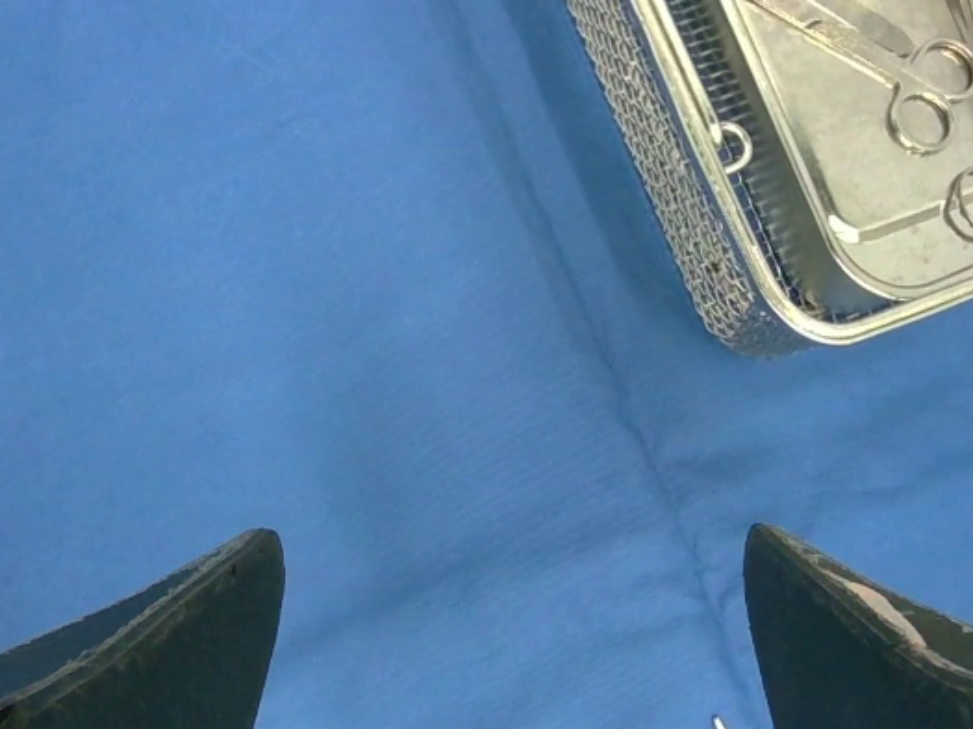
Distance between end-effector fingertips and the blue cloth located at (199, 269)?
about 201 millimeters
